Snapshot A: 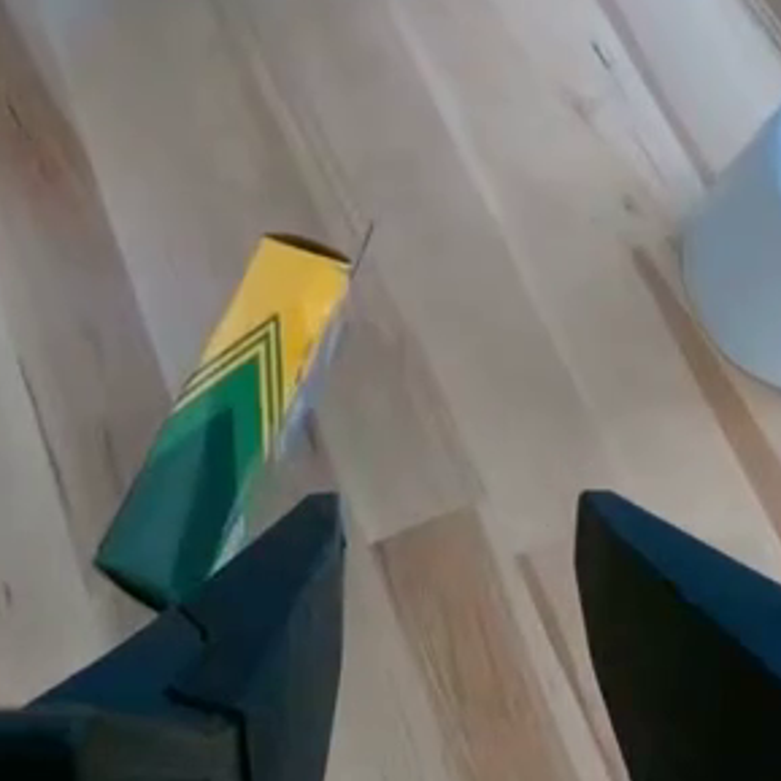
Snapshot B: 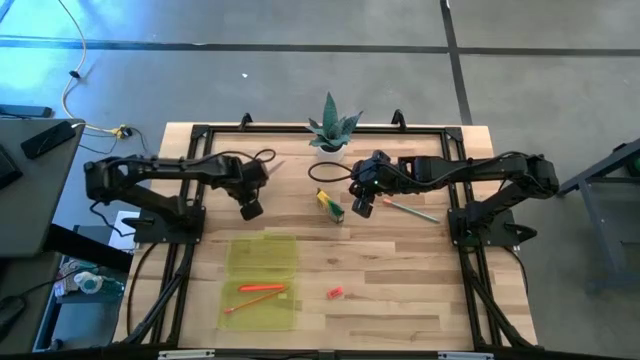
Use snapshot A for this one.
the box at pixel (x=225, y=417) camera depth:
21.9 cm
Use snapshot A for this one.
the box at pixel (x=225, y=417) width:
2.9 cm
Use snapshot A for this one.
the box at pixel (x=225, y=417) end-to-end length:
10.2 cm
